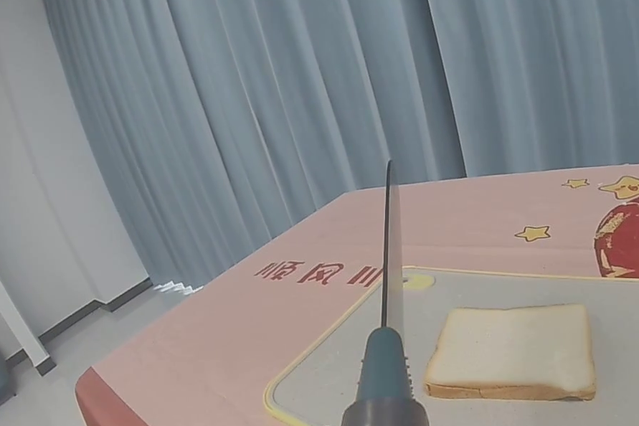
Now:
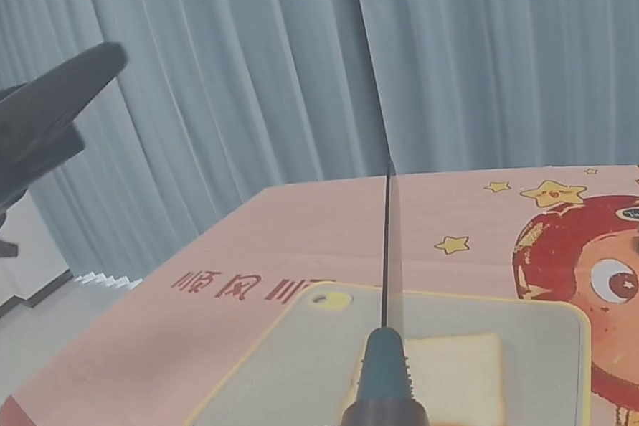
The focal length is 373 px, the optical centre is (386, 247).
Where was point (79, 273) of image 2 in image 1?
[158, 282]
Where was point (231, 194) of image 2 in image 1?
[307, 204]
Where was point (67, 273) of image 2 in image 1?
[146, 281]
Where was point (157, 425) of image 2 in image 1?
[237, 391]
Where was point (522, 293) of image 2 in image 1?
[606, 273]
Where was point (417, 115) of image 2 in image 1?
[491, 125]
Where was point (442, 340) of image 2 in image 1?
[528, 311]
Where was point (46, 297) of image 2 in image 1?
[126, 303]
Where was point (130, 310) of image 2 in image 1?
[214, 295]
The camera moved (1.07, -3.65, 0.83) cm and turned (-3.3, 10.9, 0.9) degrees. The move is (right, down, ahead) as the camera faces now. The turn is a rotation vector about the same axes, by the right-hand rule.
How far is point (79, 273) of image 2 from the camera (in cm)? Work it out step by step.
Same point in image 1: (158, 282)
Lens distortion: too large to triangulate
Depth by eye: about 254.1 cm
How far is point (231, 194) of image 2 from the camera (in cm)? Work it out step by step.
Same point in image 1: (307, 204)
Lens distortion: too large to triangulate
Depth by eye: about 150.0 cm
